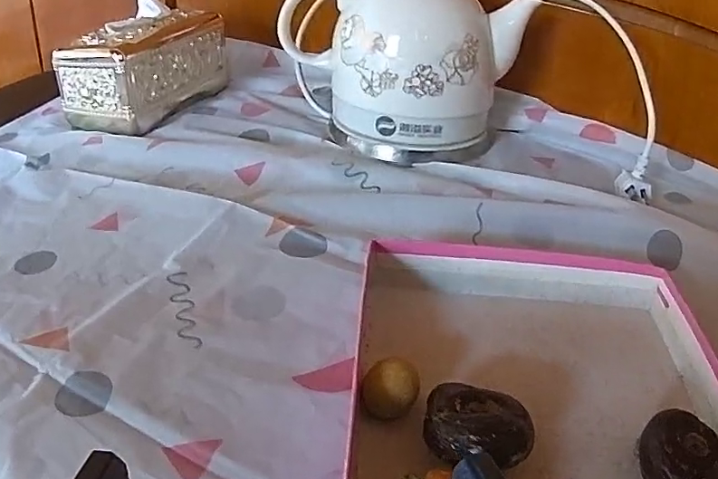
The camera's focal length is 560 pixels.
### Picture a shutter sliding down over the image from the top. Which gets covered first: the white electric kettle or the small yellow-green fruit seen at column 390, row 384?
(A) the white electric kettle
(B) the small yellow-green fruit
A

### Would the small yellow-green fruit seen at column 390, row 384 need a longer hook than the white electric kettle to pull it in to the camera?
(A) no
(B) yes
A

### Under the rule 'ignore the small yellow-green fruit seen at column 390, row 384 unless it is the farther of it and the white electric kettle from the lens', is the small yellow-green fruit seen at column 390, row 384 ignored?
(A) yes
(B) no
A

